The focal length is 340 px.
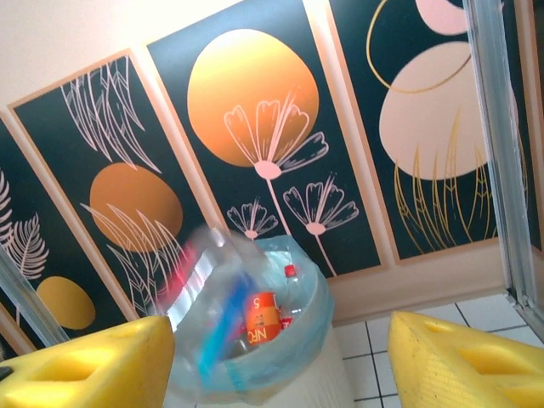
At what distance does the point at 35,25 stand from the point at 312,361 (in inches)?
31.47

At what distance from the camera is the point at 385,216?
0.727 m

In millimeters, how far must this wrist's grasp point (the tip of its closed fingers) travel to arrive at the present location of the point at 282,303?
486

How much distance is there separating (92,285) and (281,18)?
803 mm

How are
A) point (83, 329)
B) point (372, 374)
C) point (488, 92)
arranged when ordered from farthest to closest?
point (83, 329) > point (372, 374) > point (488, 92)

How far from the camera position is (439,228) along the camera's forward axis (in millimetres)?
723

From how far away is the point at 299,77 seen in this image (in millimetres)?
639

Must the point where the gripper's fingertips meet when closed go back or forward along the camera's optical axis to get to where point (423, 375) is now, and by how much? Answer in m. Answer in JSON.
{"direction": "back", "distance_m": 0.021}

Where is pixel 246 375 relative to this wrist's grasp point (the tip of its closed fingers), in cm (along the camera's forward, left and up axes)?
(29.7, 3.2, -16.1)

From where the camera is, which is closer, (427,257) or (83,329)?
(427,257)

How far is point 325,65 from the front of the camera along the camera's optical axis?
0.626 metres

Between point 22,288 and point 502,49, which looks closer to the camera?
point 502,49

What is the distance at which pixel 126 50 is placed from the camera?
65.7cm

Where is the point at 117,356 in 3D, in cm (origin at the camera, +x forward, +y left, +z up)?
(6.7, 3.1, -3.0)

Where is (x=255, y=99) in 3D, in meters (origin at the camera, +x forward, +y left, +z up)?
(0.664, 0.032, 0.215)

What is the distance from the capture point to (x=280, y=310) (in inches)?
21.82

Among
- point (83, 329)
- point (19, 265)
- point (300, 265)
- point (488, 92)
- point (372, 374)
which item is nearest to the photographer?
point (300, 265)

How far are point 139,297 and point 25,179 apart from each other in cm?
40.1

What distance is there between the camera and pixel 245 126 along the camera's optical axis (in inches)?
27.07

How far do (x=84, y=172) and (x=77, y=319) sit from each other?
1.505 feet

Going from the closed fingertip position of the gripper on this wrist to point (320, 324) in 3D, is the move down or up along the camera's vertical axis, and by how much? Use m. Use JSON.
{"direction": "down", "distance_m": 0.117}

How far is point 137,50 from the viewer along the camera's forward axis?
2.149 ft

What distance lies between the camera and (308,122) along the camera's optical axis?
26.38 inches

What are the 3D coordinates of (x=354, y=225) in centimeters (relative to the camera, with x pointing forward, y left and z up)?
(74.4, -18.2, -4.0)

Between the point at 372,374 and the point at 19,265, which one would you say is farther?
the point at 19,265

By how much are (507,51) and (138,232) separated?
82.5cm

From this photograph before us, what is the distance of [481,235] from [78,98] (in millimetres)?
910
